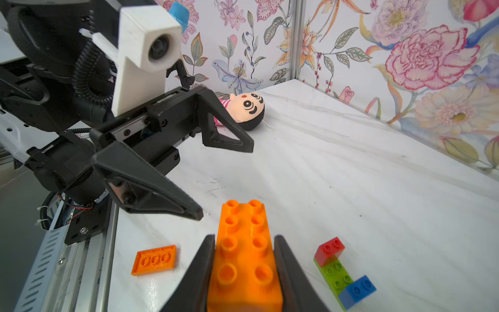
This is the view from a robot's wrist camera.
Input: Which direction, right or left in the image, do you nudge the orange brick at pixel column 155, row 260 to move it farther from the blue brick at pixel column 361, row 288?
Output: Left
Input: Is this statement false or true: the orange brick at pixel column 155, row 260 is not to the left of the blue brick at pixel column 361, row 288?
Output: False
